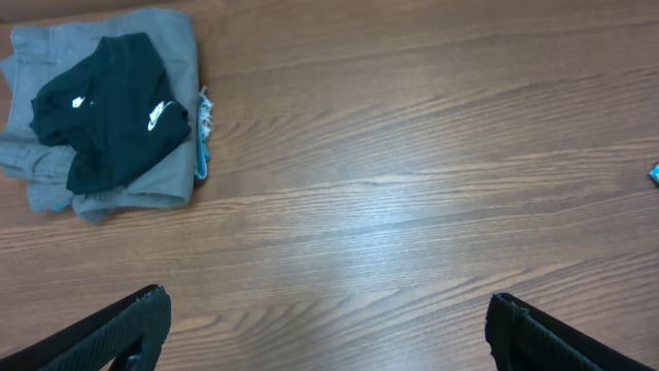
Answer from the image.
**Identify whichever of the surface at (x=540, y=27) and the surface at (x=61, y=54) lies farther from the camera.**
The surface at (x=540, y=27)

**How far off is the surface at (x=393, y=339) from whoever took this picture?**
446 mm

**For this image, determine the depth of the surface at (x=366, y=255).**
474 mm

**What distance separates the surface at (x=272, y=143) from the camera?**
519 mm

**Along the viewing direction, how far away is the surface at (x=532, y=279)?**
462 mm

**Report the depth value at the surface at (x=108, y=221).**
490 mm

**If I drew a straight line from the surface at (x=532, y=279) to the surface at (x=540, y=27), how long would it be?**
423 mm

